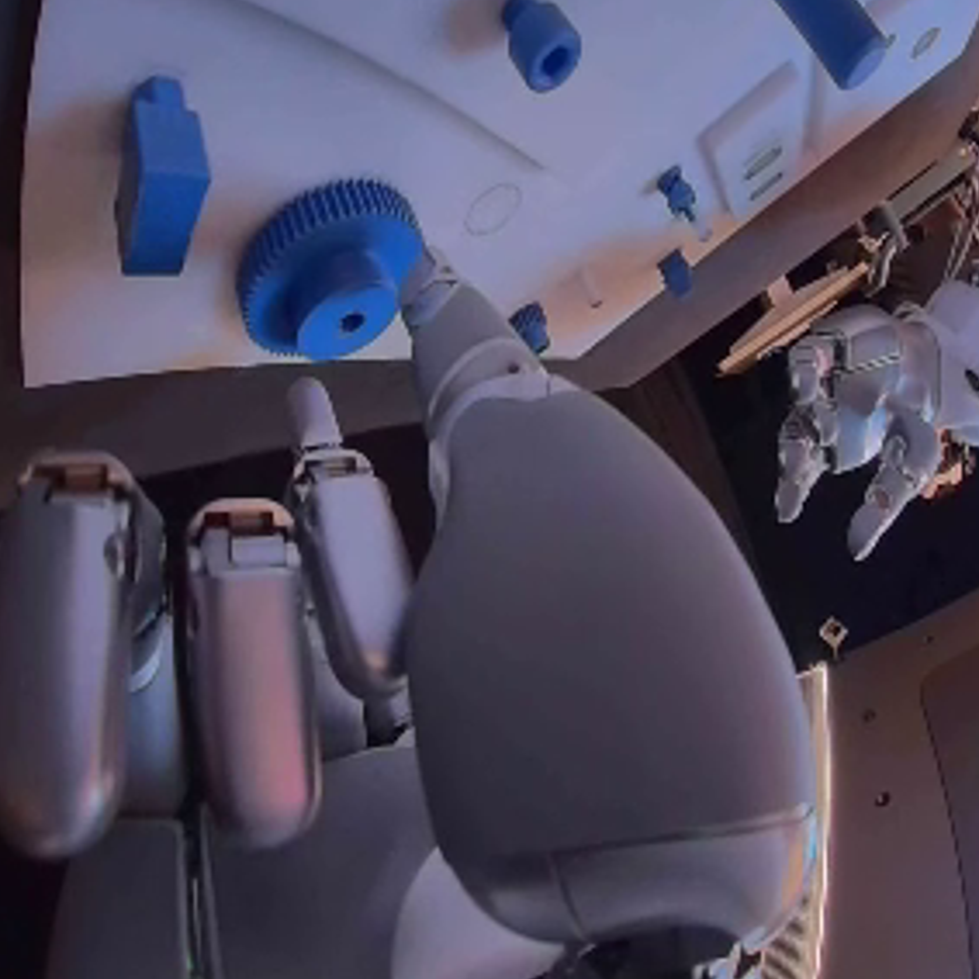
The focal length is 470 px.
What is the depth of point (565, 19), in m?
0.072
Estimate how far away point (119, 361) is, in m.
0.138
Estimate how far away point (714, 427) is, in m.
2.138
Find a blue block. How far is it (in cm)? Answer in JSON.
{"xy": [160, 171], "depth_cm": 6.2}
